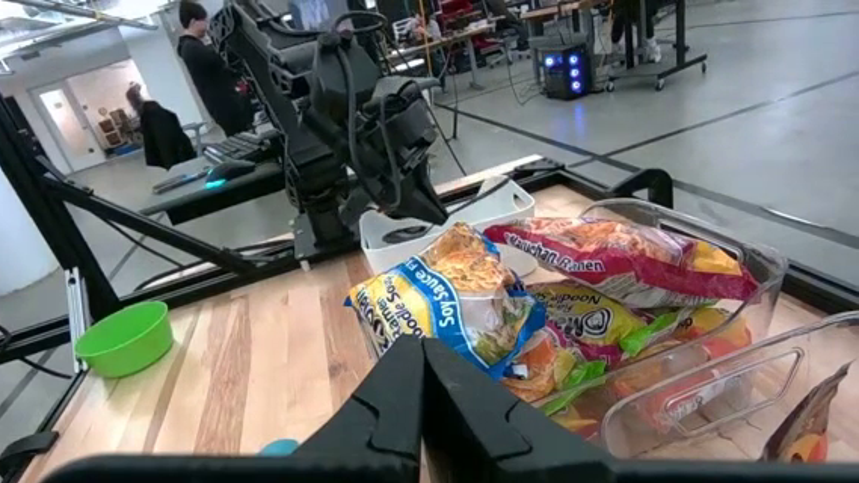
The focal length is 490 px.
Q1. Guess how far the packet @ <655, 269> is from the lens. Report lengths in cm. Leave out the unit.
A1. 28.1

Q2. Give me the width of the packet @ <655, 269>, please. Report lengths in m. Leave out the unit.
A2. 0.045

